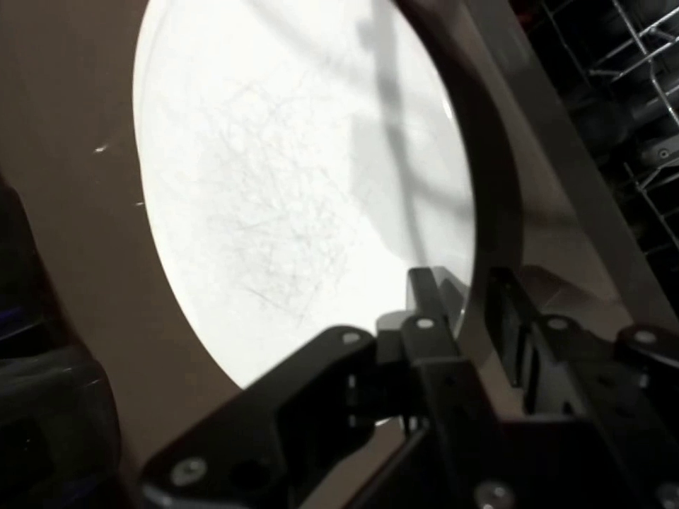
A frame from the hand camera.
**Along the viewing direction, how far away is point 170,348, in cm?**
About 38.7 centimeters.

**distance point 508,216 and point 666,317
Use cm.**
About 6.8 centimeters.

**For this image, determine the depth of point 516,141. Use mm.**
About 172 millimeters.

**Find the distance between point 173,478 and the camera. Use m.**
About 0.082 meters.

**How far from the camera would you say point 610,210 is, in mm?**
About 184 millimeters.

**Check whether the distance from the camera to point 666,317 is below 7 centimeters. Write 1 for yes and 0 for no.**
0

